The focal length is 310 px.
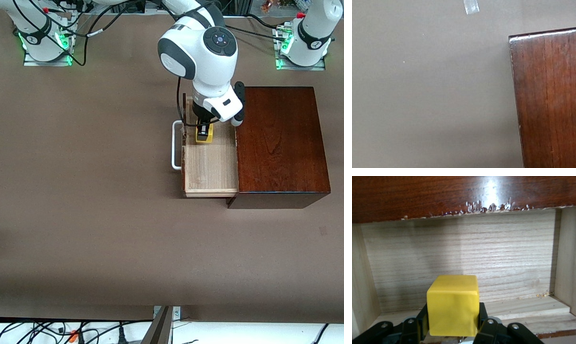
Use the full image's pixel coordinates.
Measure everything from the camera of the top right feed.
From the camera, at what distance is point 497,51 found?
580 millimetres

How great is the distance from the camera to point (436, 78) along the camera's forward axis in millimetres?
599

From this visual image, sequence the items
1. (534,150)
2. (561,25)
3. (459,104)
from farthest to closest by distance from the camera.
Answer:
(459,104), (561,25), (534,150)

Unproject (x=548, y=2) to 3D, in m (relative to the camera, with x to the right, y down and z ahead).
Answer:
(0.155, -0.149, 0.559)

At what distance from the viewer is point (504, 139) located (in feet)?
1.947

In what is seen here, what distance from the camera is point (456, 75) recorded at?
23.38 inches

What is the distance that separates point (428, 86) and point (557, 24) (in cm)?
26.9

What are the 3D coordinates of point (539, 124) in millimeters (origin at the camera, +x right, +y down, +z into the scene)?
(94, 51, 376)

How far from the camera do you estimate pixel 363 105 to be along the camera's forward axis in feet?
2.044

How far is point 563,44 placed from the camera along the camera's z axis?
0.362 metres

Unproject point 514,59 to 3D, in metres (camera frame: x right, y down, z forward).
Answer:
(0.061, -0.030, 0.371)

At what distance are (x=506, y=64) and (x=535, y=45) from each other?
214 millimetres

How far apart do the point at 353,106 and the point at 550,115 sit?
0.408m

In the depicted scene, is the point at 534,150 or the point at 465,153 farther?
the point at 465,153

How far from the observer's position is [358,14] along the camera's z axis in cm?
60.6

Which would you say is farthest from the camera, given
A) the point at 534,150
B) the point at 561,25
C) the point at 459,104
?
the point at 459,104

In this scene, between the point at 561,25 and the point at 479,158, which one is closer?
the point at 561,25

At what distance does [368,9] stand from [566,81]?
405 millimetres

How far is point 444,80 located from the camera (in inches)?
23.54

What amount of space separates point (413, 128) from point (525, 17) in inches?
11.91

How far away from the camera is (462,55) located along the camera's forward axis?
23.18 inches

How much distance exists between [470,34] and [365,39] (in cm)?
19.8
